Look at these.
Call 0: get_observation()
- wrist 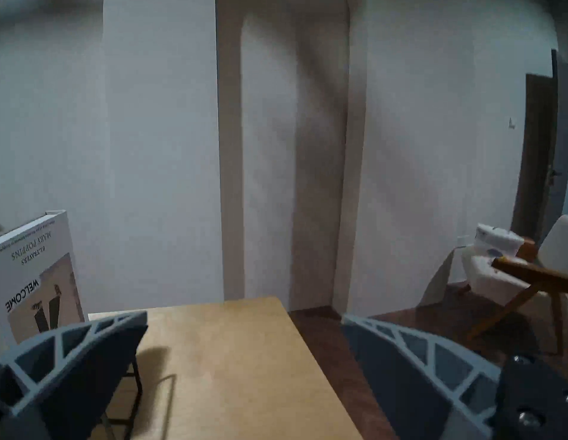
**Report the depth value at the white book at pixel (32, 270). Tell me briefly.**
25 centimetres.

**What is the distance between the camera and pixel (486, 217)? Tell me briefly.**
The depth is 249 centimetres.

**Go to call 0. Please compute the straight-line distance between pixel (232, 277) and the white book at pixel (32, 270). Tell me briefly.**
~154 centimetres

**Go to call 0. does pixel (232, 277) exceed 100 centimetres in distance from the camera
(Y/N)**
Y.

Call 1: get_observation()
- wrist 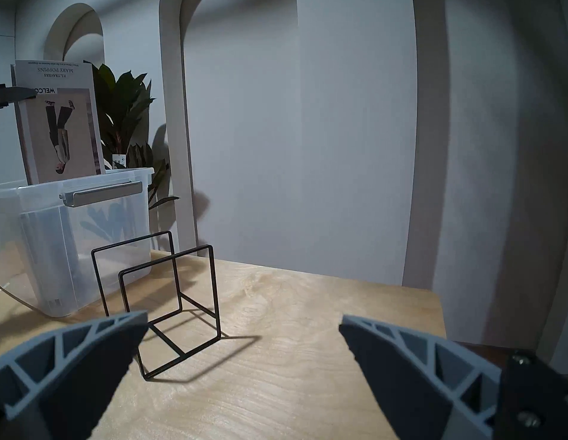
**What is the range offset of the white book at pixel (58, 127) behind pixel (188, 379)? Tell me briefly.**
I'd say 17 centimetres.

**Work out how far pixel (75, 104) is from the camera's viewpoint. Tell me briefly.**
Roughly 50 centimetres.

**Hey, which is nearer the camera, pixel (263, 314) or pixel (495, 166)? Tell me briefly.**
It's pixel (263, 314).

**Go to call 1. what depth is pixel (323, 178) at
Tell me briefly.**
Its depth is about 139 centimetres.

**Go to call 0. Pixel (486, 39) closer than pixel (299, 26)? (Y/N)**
N.

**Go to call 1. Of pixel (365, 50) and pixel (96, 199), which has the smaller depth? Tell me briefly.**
Pixel (96, 199) is in front.

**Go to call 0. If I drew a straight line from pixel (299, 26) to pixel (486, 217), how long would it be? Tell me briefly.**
Roughly 218 centimetres.

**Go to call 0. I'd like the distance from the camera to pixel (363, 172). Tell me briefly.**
167 centimetres, roughly.

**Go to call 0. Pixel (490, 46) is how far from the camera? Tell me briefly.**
Its depth is about 210 centimetres.

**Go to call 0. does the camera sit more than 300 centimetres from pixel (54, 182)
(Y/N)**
N.

